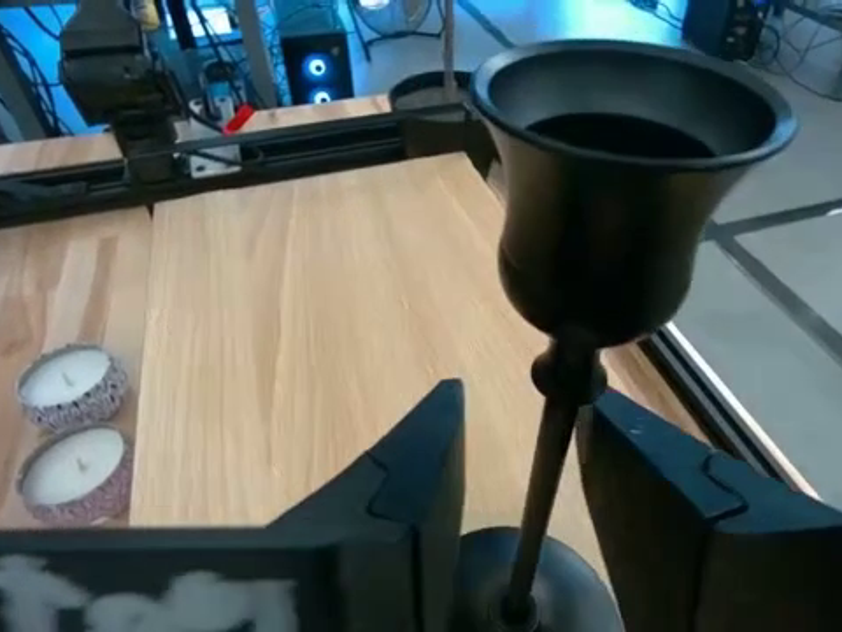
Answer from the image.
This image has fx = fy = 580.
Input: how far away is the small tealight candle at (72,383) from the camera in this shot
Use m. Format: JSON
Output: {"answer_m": 0.377}
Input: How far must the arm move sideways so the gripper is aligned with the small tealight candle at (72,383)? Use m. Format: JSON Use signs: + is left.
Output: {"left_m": 0.280}
